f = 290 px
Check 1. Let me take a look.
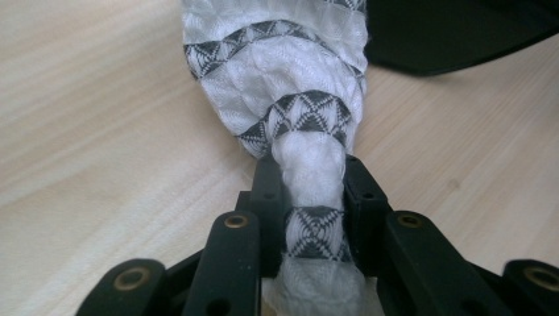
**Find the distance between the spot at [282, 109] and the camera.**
7.9 cm

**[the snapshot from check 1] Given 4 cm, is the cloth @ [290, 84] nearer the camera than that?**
no

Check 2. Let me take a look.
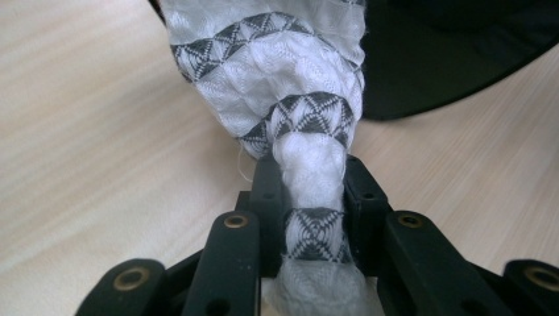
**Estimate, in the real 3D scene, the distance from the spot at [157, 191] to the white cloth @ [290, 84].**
9.5 cm

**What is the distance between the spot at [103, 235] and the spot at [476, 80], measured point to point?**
18.9 cm

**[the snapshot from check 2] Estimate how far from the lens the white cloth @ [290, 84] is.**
7.8 cm

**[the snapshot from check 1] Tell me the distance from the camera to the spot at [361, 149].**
13.5 cm

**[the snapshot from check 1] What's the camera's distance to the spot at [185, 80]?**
13.2 cm

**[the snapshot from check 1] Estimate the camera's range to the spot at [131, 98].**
12.5 cm

